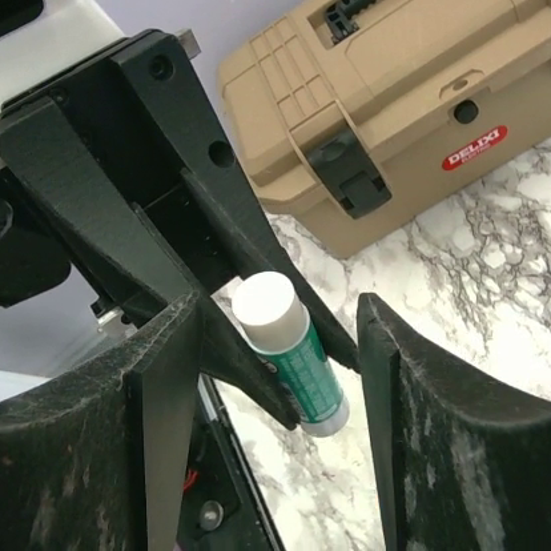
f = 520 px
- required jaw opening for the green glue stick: 0.6 inches
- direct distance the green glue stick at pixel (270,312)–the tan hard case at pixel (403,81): 15.5 inches
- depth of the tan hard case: 18.9 inches
